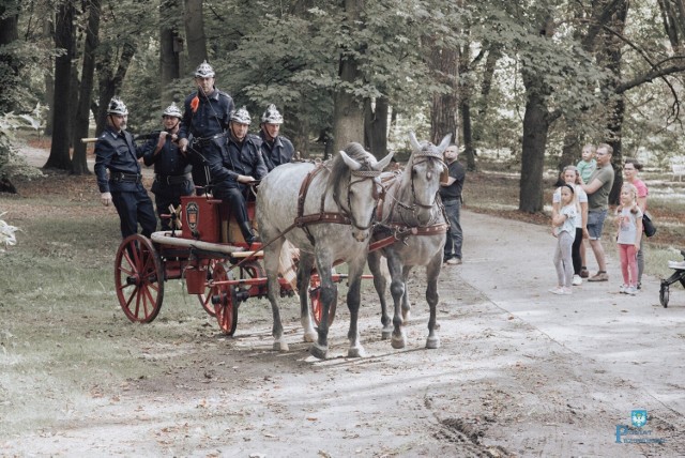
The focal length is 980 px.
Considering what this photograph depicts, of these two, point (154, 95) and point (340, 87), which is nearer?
point (340, 87)

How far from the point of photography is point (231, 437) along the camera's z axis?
7.11 m

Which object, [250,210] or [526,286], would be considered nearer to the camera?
[250,210]

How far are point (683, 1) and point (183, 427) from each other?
19.6 metres

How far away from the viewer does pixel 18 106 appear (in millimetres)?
22031

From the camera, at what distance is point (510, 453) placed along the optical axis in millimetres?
6590

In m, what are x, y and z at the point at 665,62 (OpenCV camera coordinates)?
(8.70, -4.49, 26.50)

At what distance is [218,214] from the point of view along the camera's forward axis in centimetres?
1090

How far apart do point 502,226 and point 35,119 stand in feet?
50.1

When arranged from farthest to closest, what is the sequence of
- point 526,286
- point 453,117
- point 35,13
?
point 35,13, point 453,117, point 526,286

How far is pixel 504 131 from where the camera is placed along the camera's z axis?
33.9 metres

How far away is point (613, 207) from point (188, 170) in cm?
2098

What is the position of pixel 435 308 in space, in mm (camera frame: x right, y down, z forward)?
(975, 840, 10352)

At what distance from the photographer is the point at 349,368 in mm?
9406

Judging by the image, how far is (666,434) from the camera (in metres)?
6.99

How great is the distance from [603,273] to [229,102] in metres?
6.32

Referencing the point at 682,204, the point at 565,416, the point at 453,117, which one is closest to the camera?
the point at 565,416

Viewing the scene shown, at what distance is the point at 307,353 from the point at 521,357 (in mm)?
2178

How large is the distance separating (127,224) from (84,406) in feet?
14.6

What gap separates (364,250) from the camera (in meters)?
9.77

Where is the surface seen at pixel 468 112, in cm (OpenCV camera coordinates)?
(518, -479, 4053)

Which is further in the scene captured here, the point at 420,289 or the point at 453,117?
the point at 453,117

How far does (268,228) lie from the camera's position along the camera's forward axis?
10.6m
